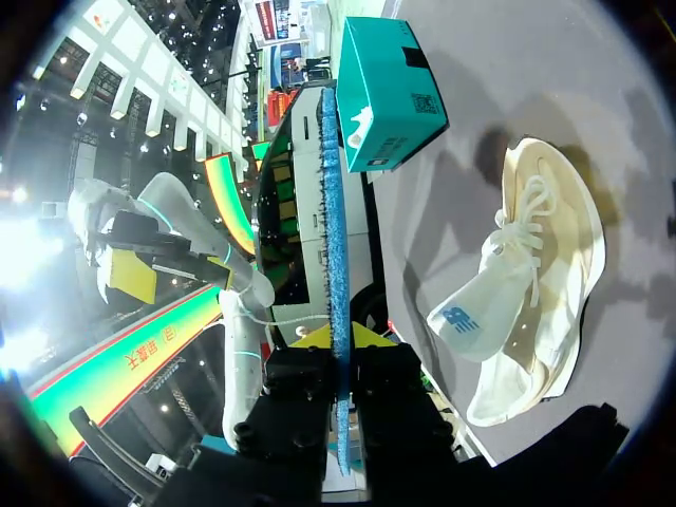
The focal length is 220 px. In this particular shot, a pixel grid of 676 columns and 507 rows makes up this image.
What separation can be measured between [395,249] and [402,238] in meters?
0.102

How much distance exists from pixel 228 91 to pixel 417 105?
8.916 meters

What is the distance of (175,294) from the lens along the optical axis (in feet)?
14.611

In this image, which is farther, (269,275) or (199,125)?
(199,125)

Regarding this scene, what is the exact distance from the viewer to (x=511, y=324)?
0.121 meters

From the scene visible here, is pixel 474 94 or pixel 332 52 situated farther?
pixel 332 52

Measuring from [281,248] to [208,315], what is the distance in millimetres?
4609

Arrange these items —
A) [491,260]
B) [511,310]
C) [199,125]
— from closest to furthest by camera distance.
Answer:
[511,310]
[491,260]
[199,125]

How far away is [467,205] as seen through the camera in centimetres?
32.6

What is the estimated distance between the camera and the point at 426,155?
434 mm

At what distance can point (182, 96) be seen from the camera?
4218 millimetres

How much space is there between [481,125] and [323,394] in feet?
1.142

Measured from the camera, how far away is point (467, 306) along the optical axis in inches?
5.43

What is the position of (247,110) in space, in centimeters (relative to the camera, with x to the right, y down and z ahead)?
(-330.0, -460.1, 628.1)

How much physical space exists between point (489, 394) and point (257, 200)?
2.783 metres

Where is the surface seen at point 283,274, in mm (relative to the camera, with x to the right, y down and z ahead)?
(-738, 389, 2711)

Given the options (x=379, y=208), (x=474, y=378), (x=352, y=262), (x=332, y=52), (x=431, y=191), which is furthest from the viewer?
(x=332, y=52)

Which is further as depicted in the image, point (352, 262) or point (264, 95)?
point (264, 95)

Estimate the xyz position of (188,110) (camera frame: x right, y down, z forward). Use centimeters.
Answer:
(-459.8, -395.2, 460.5)

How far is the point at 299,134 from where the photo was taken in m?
2.487

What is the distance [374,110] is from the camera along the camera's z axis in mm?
306

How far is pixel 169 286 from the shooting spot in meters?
4.294

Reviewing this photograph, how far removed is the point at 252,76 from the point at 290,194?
700.3 cm
